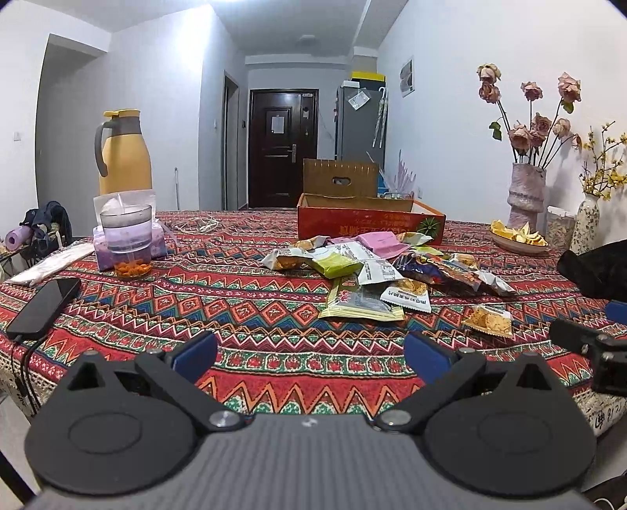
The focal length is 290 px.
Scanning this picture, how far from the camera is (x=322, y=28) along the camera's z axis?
2982mm

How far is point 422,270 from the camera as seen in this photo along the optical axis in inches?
16.38

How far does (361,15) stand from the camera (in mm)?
2502

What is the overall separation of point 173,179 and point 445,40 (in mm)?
2810

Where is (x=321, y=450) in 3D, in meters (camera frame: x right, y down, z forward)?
(0.002, 0.037, 0.049)

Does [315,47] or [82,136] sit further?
[315,47]

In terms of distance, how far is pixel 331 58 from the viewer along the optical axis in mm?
4071

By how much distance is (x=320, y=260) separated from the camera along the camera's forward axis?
1.447 ft

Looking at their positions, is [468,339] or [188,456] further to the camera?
[468,339]

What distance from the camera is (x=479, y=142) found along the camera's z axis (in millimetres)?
1233

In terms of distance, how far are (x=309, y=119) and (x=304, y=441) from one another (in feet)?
17.222

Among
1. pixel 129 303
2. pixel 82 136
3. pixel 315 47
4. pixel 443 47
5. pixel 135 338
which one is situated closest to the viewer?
pixel 135 338

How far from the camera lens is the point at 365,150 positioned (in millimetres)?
3183

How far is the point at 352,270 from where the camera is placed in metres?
0.411

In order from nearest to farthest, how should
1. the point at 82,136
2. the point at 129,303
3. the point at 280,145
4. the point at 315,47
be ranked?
the point at 129,303 < the point at 82,136 < the point at 315,47 < the point at 280,145

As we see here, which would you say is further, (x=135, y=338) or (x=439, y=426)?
(x=135, y=338)

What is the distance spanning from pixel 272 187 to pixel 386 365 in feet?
16.562

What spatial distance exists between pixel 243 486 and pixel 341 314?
288 mm

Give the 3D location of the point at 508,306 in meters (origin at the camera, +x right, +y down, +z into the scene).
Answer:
(0.288, 0.066, 0.355)

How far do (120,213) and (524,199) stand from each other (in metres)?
1.049

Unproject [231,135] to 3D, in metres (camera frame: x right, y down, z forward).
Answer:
(-1.212, -1.898, 4.018)

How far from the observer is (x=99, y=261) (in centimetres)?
41.1

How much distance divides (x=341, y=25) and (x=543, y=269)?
3.862 meters
